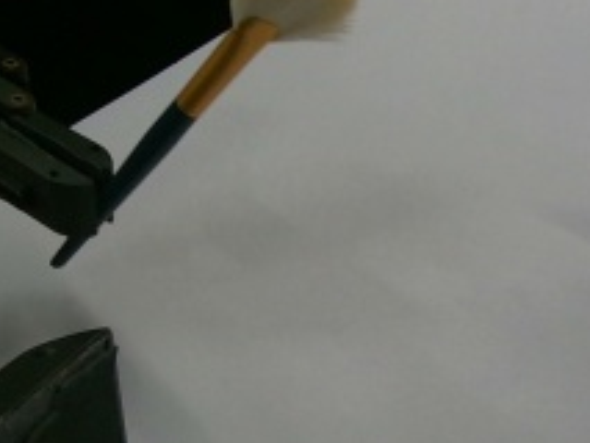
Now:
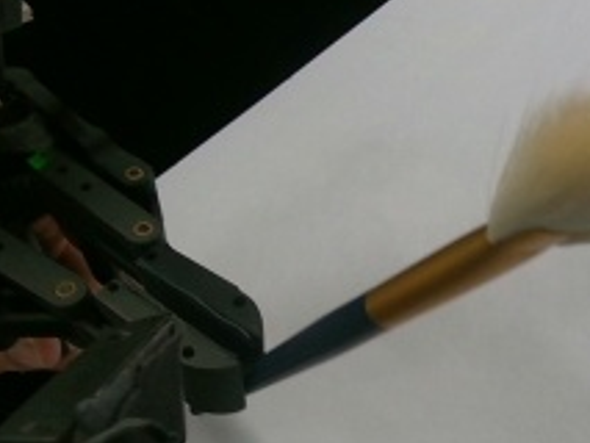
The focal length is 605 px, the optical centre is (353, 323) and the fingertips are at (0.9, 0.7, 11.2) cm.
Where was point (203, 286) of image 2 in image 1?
[65, 137]
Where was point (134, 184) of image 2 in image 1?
[10, 71]
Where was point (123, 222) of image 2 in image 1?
[1, 93]
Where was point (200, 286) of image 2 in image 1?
[63, 136]
